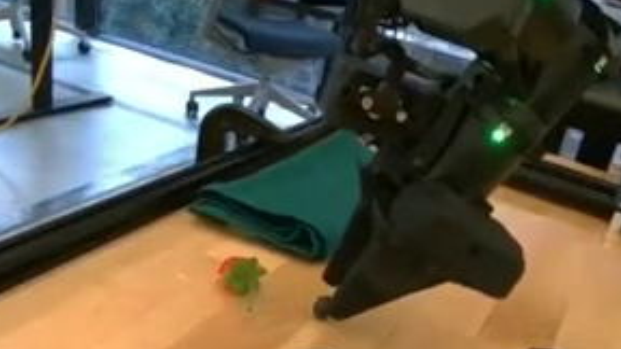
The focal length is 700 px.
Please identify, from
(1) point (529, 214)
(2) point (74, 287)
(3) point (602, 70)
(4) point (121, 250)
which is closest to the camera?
(3) point (602, 70)

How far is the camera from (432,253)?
1.106ft

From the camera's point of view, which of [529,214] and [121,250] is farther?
[529,214]

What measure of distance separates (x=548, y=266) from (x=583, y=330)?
96mm

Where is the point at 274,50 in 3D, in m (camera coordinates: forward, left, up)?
(3.200, 0.148, 0.536)

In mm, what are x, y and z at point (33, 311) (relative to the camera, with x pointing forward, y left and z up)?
(389, 151, -76)

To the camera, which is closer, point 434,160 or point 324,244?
point 434,160

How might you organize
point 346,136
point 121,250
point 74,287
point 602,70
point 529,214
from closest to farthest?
1. point 602,70
2. point 74,287
3. point 121,250
4. point 529,214
5. point 346,136

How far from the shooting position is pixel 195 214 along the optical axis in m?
0.54

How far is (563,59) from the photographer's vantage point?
0.34 metres

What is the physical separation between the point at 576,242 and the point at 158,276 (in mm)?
383

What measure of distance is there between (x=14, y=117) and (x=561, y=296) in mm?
2847

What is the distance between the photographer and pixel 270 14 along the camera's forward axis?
3236 millimetres

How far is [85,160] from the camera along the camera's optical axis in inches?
108.04

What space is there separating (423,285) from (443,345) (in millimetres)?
70

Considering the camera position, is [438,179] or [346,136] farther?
[346,136]

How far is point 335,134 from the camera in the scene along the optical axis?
71.7 centimetres

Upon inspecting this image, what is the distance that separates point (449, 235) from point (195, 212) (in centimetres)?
26.3

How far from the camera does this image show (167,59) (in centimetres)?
389.8

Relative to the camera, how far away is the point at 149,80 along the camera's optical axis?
12.288 feet

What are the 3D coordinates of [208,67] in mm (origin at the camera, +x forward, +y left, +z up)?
(3813, 525, 545)

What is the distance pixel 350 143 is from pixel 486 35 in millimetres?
398

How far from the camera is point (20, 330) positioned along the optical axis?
14.58 inches
